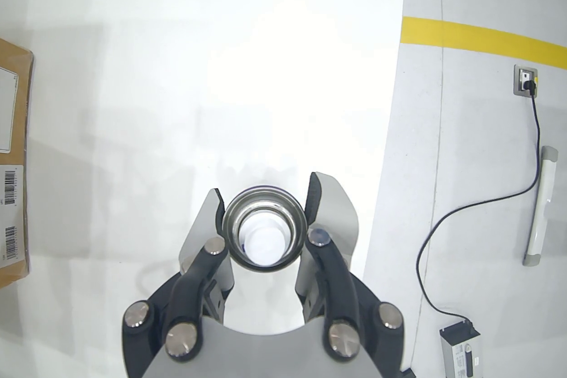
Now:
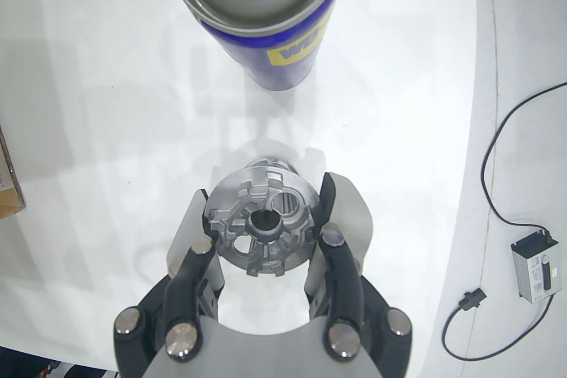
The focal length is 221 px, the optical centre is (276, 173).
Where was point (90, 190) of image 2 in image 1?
[93, 275]
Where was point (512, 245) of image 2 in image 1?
[440, 330]
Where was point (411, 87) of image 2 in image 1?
hidden
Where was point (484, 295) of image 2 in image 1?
[414, 376]
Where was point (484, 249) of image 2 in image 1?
[416, 331]
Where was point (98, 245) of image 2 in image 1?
[86, 317]
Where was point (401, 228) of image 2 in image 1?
hidden
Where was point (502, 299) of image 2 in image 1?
out of view
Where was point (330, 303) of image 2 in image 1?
on the gripper
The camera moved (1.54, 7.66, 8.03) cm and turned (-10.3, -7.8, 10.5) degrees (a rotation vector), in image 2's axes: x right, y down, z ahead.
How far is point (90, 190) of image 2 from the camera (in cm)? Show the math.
Match in image 1: (93, 275)
Lens distortion: too large to triangulate
Depth by eye ≈ 17.3 cm
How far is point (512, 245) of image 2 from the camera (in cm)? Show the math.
Match in image 1: (440, 330)
Lens distortion: too large to triangulate
Depth by eye ≈ 65.5 cm
